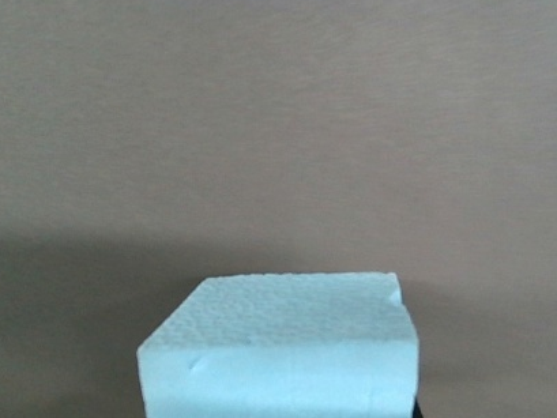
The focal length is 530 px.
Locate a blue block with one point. (278, 350)
